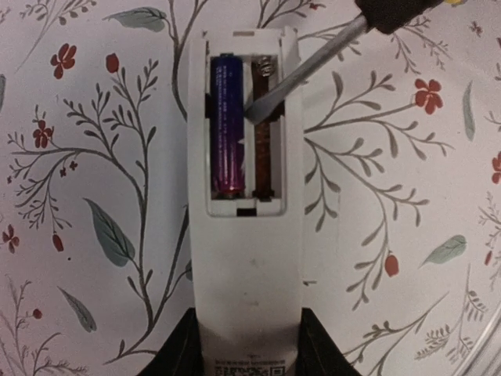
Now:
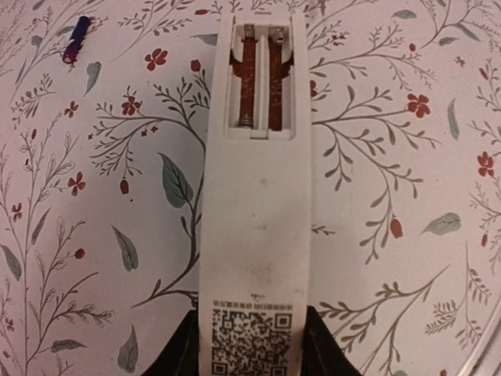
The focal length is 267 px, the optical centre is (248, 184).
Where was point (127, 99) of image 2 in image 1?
[37, 125]
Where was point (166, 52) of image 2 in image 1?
[74, 47]
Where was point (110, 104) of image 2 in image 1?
[21, 134]
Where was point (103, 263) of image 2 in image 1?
[62, 324]
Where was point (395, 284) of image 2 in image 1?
[386, 323]
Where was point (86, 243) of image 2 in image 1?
[39, 303]
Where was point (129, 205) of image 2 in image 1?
[68, 264]
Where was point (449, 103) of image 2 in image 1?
[465, 90]
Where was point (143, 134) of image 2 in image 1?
[62, 173]
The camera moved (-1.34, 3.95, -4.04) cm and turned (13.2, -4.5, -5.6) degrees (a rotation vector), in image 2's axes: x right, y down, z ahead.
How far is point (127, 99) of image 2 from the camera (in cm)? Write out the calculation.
Match in image 1: (37, 125)
Lens distortion: too large to triangulate
Depth by eye ≈ 14.8 cm
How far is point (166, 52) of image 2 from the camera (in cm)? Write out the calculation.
Match in image 1: (74, 47)
Lens distortion: too large to triangulate
Depth by eye ≈ 15.3 cm
